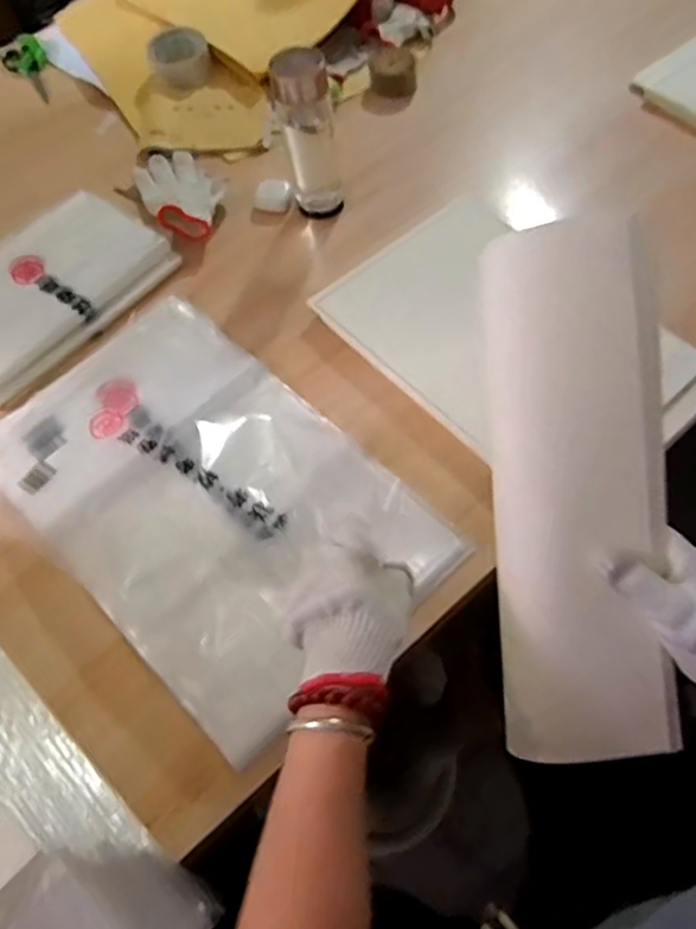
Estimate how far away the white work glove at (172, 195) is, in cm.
88.4
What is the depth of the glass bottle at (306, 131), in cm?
81.4
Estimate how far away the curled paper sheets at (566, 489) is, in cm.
46.7
